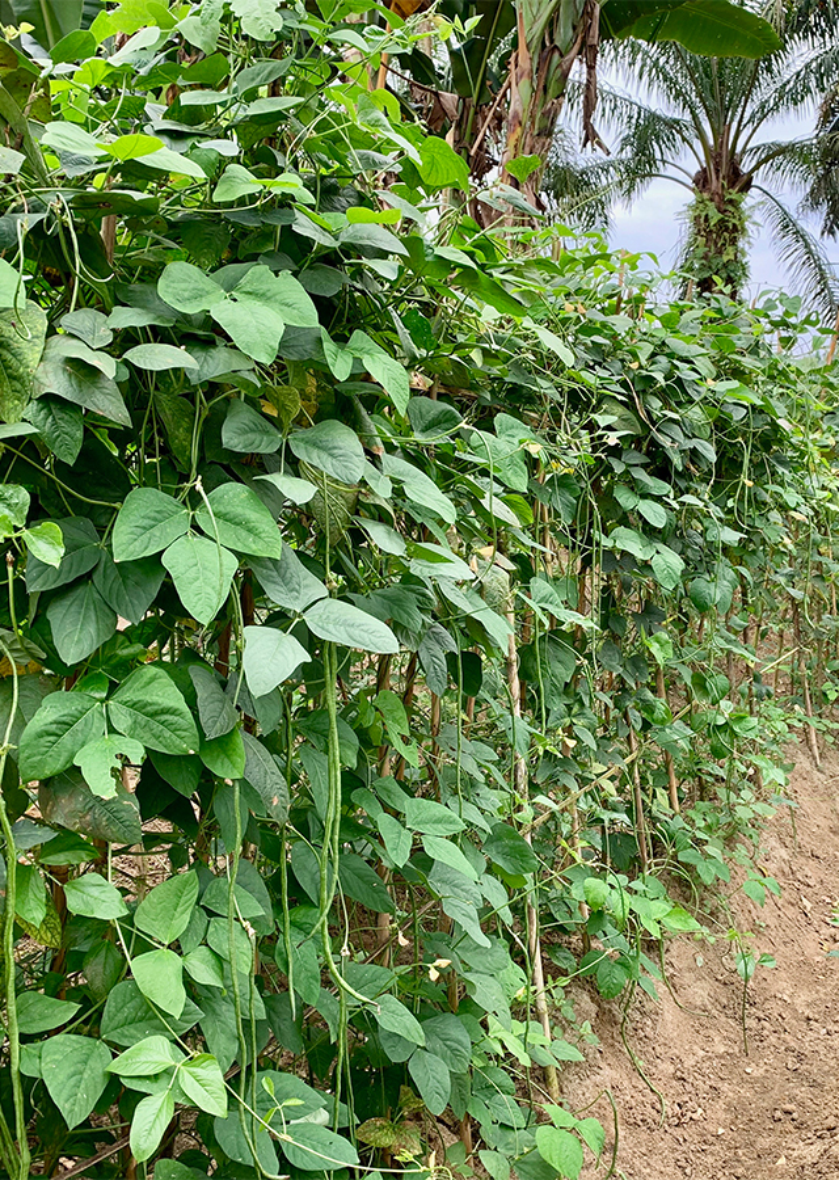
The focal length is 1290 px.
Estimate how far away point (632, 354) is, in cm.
267.9
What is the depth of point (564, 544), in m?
2.71
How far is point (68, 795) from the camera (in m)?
1.41
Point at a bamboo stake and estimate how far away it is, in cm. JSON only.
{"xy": [531, 909], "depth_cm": 244.3}
